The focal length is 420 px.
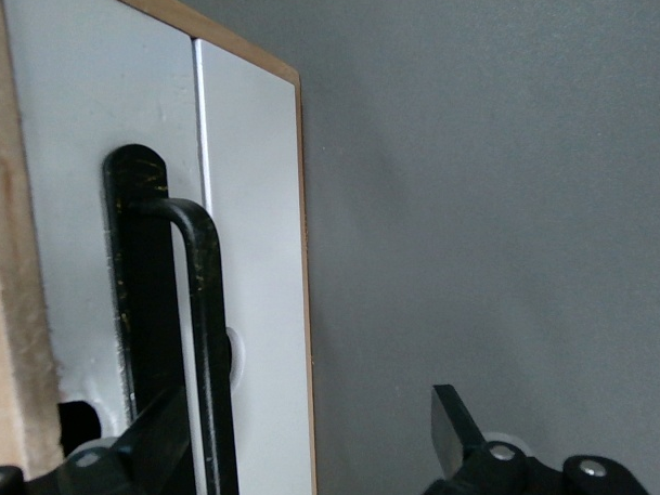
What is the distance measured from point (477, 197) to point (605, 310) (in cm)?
10.3

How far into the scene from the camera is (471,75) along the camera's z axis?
261mm

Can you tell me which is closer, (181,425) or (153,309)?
(181,425)

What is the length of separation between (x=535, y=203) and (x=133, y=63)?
0.228m

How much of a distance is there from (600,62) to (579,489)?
0.238 m

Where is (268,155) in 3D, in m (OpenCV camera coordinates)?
(-0.038, -0.056, 0.260)

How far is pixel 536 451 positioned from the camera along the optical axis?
27.5 cm

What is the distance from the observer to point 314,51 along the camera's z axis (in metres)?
0.297

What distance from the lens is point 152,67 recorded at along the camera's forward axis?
6.76 inches

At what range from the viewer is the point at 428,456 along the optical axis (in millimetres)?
304

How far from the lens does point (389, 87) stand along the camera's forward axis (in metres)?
0.281

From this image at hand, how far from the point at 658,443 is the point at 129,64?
1.136 ft

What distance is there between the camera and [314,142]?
30.5 centimetres

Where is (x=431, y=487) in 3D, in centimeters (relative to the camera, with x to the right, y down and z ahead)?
(2.1, 5.0, 8.5)

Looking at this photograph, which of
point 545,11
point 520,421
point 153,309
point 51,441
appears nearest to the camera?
point 51,441

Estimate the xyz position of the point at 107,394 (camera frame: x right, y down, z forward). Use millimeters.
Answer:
(-83, 55, 155)

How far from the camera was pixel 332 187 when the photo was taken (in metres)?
0.304

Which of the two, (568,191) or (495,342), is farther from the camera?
(495,342)

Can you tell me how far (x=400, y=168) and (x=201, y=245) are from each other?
0.559 feet

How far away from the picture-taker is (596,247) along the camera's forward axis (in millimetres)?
248

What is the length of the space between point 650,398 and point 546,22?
0.233 m

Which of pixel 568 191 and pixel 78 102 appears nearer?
pixel 78 102

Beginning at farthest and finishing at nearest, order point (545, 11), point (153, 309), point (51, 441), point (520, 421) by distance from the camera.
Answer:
1. point (520, 421)
2. point (545, 11)
3. point (153, 309)
4. point (51, 441)
